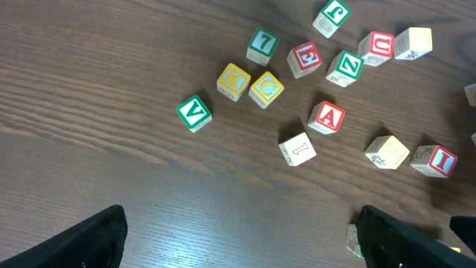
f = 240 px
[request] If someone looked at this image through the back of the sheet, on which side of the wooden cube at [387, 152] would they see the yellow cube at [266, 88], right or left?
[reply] right
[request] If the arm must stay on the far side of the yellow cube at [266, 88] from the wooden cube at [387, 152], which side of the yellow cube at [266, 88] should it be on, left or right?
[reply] left
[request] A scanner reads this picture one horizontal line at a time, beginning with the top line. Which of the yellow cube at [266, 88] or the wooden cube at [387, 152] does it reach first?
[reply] the yellow cube
